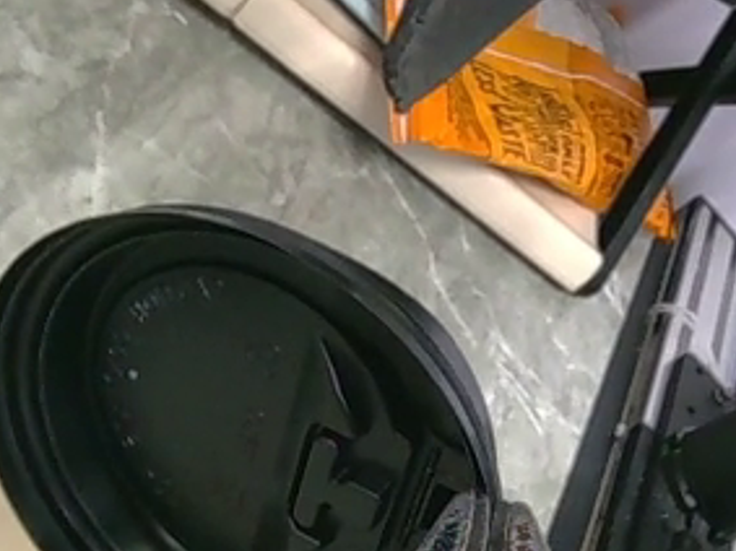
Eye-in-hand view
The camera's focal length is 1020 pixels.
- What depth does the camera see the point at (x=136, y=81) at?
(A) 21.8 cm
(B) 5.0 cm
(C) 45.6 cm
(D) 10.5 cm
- C
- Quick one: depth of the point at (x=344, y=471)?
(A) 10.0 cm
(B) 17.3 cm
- B
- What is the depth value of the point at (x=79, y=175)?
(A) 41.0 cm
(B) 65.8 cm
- A
